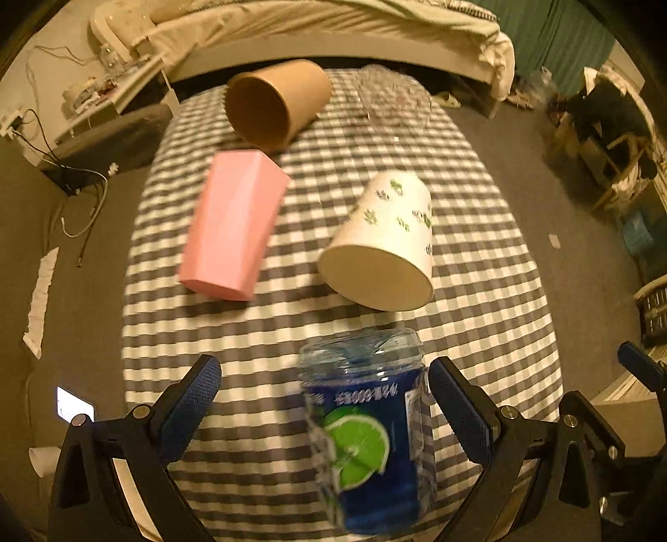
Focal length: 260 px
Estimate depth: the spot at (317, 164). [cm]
22.9 cm
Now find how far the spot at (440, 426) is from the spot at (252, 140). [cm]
31.4 cm
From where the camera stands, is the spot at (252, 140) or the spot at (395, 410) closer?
The spot at (395, 410)
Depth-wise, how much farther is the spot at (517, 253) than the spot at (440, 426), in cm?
4.7 cm
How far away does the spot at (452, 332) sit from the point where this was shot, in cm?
17.6 cm
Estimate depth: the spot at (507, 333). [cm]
17.4 cm
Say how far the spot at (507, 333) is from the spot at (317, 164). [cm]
23.2 cm
